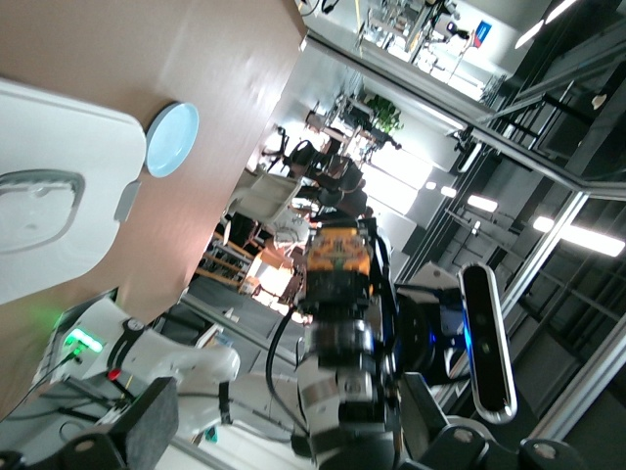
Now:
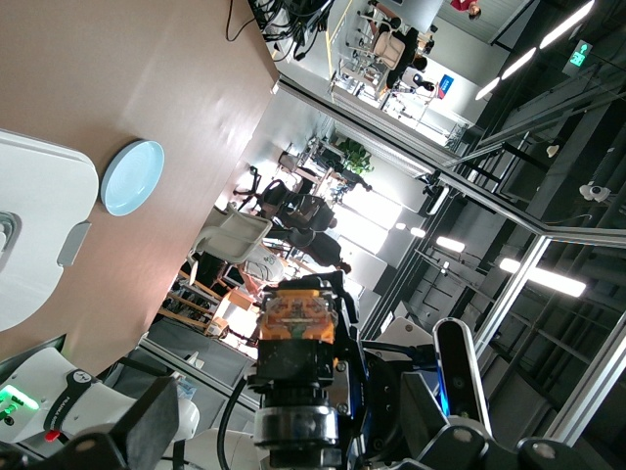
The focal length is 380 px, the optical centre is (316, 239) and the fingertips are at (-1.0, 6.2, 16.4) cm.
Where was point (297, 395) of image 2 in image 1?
[340, 314]
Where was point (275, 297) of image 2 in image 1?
[319, 235]
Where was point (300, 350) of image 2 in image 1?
[341, 278]
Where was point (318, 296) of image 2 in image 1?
[356, 234]
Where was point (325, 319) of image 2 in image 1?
[362, 254]
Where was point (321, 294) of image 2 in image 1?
[358, 233]
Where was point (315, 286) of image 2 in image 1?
[353, 226]
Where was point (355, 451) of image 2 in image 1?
[387, 368]
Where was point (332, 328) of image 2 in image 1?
[367, 262]
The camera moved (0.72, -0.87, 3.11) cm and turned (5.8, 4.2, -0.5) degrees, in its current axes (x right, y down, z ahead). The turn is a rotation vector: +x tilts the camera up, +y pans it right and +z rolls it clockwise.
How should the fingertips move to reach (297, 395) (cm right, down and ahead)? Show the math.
In image 1: (340, 314)
Lens distortion: small
Without the rotation = (340, 314) rotated by (-5.8, -4.2, 0.5) degrees = (312, 355)
Disparity in y = 355 - 395 = -40 px
Pixels from centre = 355 - 239 = 116 px
Depth = (focal length * move down - pixels from centre * move ahead) / disparity = (380 * (-0.87) - 116 * 3.11) / (-40) = (-330.6 - 360.76) / (-40) = -691.36 / (-40) = 17.3 cm
Right of the camera = (x - centre x) * depth / focal length = (297 - 316) * 17.3 / 380 = -0.9 cm
Down from the camera = (y - centre y) * depth / focal length = (395 - 239) * 17.3 / 380 = 7.1 cm
Offset = (right, down, depth) - fingertips = (-0.9, 7.1, 17.3) - (-1.0, 6.2, 16.4) = (0.1, 0.9, 0.9) cm
Between the fingers? maybe
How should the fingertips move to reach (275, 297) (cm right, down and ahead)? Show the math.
In image 1: (319, 235)
Lens distortion: small
Without the rotation = (319, 235) rotated by (-5.8, -4.2, 0.5) degrees = (291, 274)
Disparity in y = 274 - 297 = -23 px
Pixels from centre = 274 - 239 = 35 px
Depth = (focal length * move down - pixels from centre * move ahead) / disparity = (380 * (-0.87) - 35 * 3.11) / (-23) = (-330.6 - 108.85) / (-23) = -439.45 / (-23) = 19.1 cm
Right of the camera = (x - centre x) * depth / focal length = (275 - 316) * 19.1 / 380 = -2.1 cm
Down from the camera = (y - centre y) * depth / focal length = (297 - 239) * 19.1 / 380 = 2.9 cm
Offset = (right, down, depth) - fingertips = (-2.1, 2.9, 19.1) - (-1.0, 6.2, 16.4) = (-1.1, -3.3, 2.7) cm
Between the fingers? no
